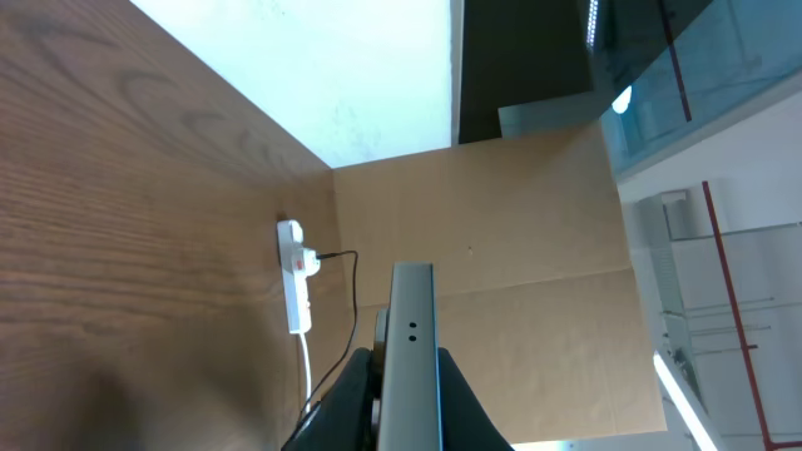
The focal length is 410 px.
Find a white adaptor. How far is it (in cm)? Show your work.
Pixel: (298, 257)
Edge pixels: (294, 220), (309, 330)
Size in the image = √((309 - 294)² + (330 - 220)²) = 111 px
Actual size ≈ 20.6 cm
Depth = focal length × actual size / size in the image = 410 × 20.6 / 111 = 76.1 cm
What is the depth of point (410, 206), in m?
1.156
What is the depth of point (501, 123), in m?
1.096
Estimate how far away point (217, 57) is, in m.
0.570
